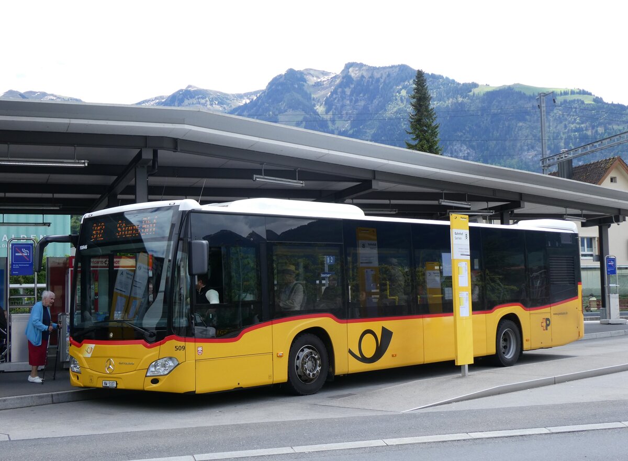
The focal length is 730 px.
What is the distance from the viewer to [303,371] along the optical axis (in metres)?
11.8

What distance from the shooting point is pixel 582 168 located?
6150 centimetres

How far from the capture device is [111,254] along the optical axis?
36.4ft

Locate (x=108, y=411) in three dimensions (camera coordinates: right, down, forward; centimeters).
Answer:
(-302, 265, 1075)

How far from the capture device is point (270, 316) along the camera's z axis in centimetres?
1126

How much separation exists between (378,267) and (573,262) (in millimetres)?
6970

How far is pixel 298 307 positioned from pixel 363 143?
22.2 ft

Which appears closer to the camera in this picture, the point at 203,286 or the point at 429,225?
the point at 203,286

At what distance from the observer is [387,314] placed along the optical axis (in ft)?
43.3

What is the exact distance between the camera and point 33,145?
15.9m

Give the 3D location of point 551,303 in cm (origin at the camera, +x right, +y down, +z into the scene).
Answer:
(551, 168, 1700)

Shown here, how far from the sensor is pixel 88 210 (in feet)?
84.8

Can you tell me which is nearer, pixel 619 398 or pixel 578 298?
pixel 619 398

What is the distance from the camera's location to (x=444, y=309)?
14406mm

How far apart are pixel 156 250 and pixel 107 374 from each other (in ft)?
6.38

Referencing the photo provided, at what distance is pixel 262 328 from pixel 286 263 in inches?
46.3

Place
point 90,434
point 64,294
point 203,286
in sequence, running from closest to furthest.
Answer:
point 90,434, point 203,286, point 64,294

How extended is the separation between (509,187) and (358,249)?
38.1 ft

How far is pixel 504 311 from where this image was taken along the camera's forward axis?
51.6 feet

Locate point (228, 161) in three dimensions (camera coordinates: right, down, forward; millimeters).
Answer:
(-2103, -1702, 18156)

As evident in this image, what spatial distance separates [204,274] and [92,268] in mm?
2064

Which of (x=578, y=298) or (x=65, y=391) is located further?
(x=578, y=298)

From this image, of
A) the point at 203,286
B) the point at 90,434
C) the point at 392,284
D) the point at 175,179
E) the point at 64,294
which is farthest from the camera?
the point at 175,179
